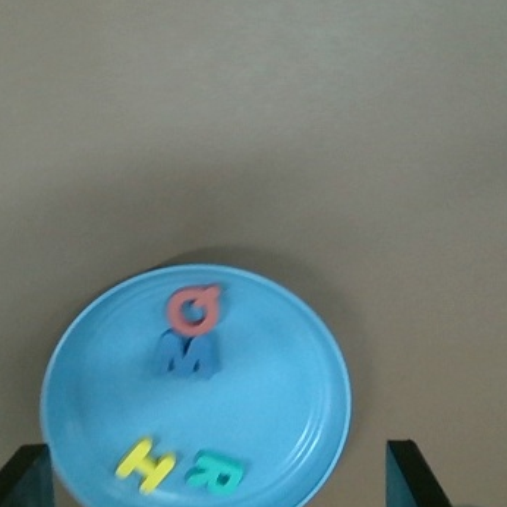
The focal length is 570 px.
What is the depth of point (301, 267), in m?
0.375
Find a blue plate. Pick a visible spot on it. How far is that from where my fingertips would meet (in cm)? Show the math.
Where the fingertips would meet: pixel (220, 449), depth ≈ 16.4 cm
Blue plate: pixel (270, 412), depth ≈ 39.0 cm
Forward = object depth − fingertip depth = 39.0 − 16.4 = 22.6 cm
Right of the fingertips ≈ 1.9 cm
Down from the fingertips ≈ 5.7 cm
Distance = √(forward² + right² + down²) = √(22.6² + 1.9² + 5.7²) = 23.4 cm
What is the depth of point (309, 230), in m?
0.370
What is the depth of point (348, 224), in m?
0.371
